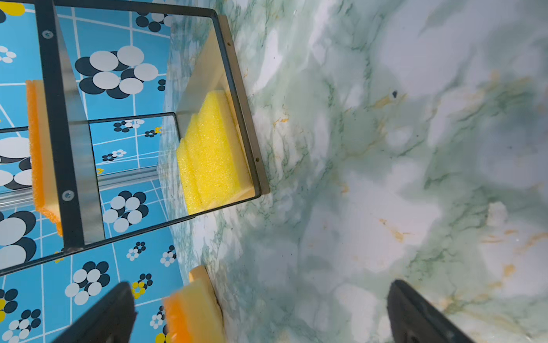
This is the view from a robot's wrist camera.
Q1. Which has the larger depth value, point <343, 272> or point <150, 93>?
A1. Point <150, 93>.

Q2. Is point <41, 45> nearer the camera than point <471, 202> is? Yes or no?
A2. No.

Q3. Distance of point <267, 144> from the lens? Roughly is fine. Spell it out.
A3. Ten inches.

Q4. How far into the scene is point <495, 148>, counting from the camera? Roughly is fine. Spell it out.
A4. Four inches.

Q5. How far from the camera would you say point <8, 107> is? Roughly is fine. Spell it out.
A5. Twenty-one inches.

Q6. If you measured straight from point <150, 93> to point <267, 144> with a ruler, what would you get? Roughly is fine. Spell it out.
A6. Twenty-two inches.

